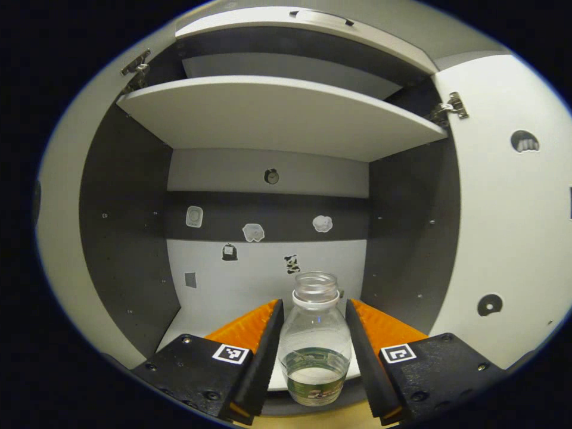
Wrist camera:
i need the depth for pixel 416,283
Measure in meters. 0.264 m.
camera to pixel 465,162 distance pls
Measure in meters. 0.164 m.
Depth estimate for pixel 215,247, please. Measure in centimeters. 39.0 cm.
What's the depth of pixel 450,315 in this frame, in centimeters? 15.7 cm.
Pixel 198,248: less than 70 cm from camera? Yes.
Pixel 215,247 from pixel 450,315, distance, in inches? 18.0 in.
